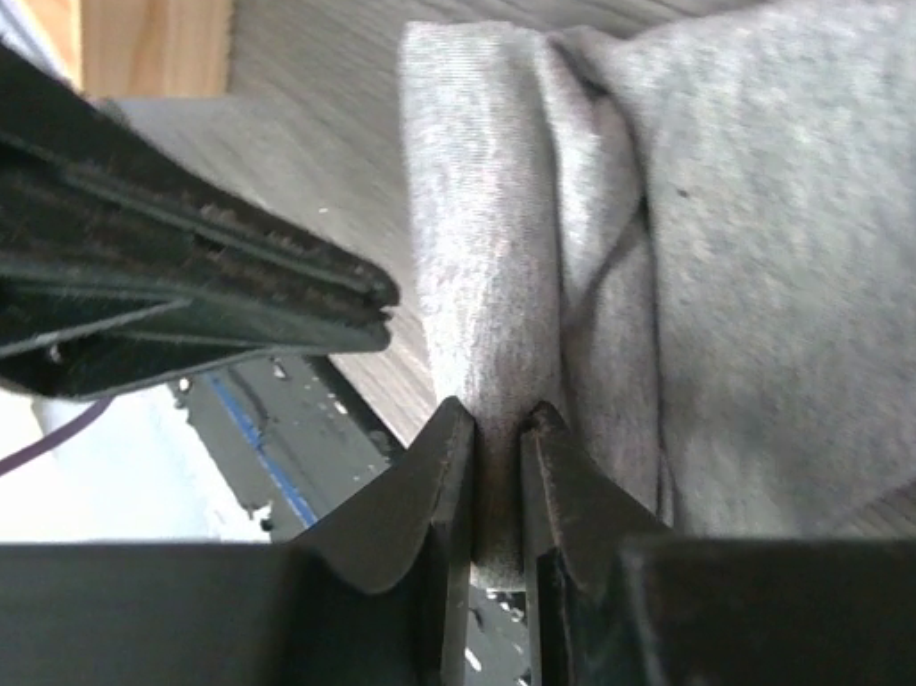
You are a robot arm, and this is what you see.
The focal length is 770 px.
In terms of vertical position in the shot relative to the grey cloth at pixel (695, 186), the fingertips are further down.
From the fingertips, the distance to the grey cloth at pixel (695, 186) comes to 5.8 cm.
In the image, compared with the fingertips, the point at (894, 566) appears lower.
